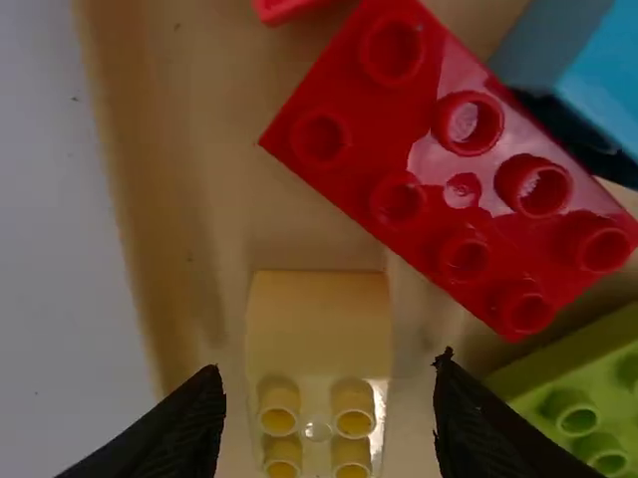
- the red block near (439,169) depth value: 0.07 m
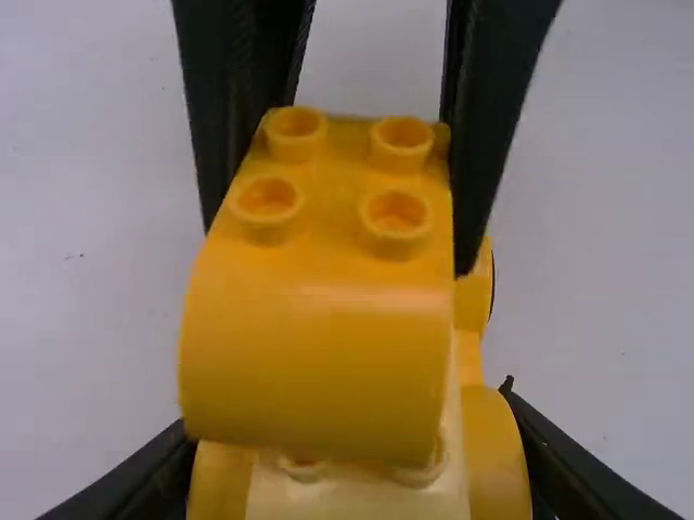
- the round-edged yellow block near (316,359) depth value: 0.05 m
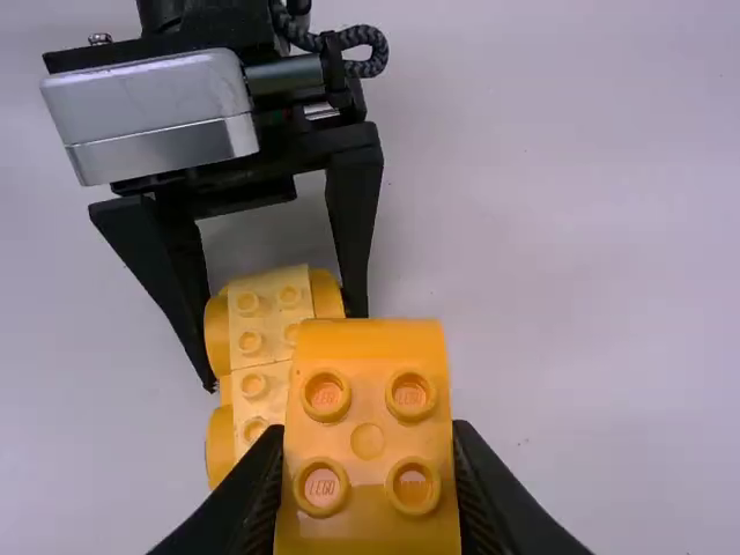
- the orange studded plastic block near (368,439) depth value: 0.08 m
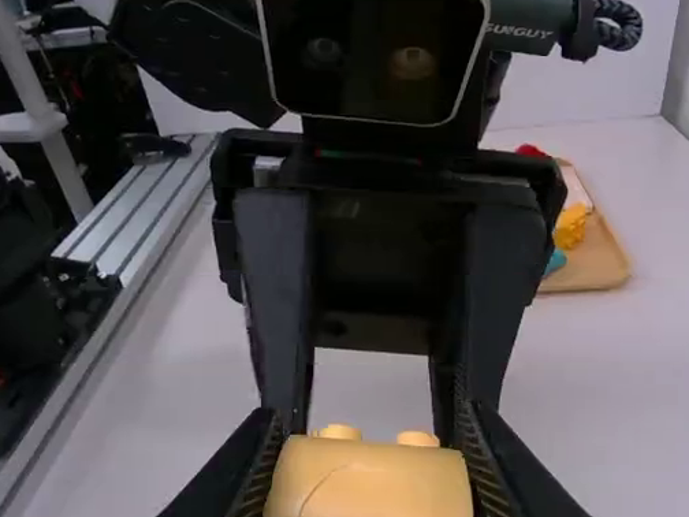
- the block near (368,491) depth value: 0.08 m
